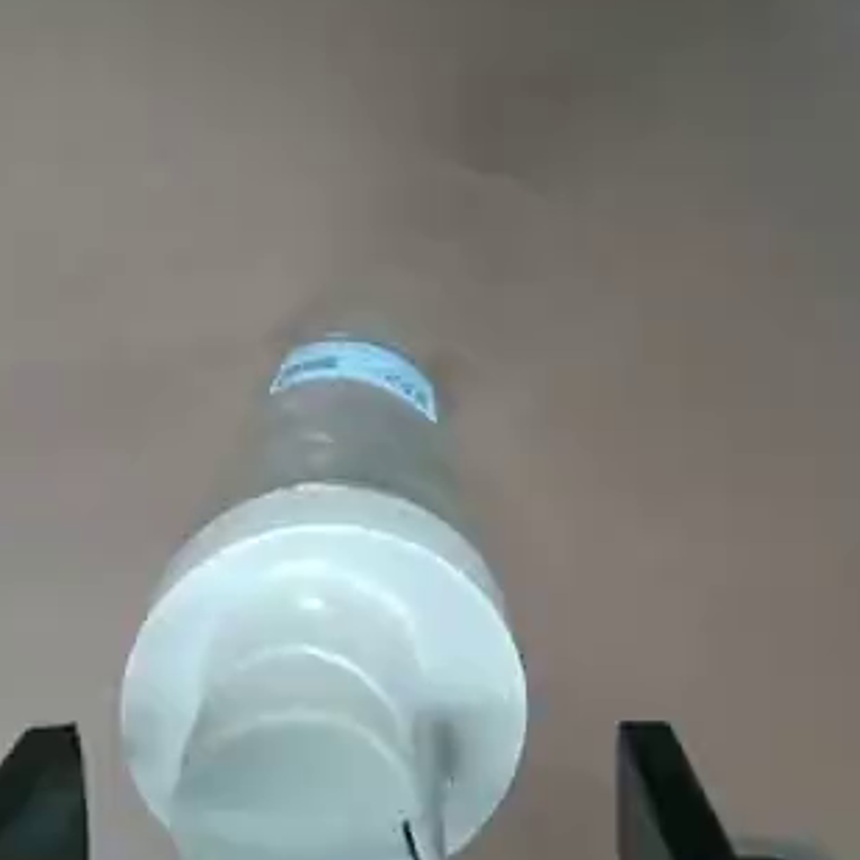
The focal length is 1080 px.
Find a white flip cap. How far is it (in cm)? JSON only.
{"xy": [327, 722], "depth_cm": 11.9}
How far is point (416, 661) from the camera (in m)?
0.153
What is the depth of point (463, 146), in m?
0.357
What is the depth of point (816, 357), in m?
0.375
